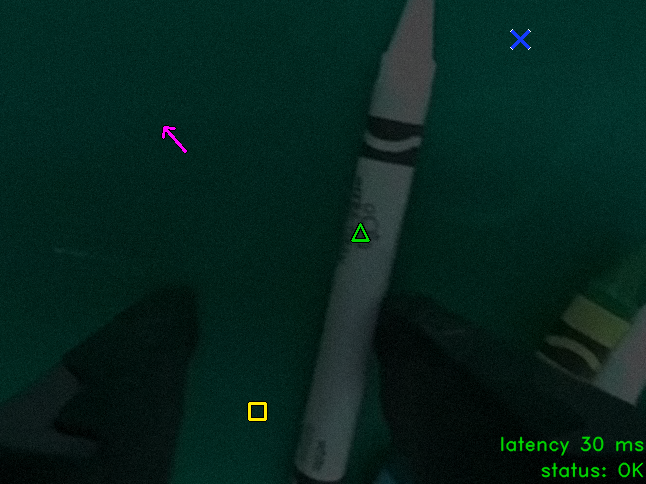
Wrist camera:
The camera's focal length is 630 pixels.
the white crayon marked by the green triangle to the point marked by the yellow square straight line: 3.8 centimetres.
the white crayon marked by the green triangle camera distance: 10.3 centimetres.
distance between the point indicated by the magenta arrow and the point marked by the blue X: 5.8 centimetres.
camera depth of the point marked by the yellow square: 11.4 centimetres.
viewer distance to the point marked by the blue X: 10.2 centimetres.
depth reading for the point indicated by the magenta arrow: 10.1 centimetres.
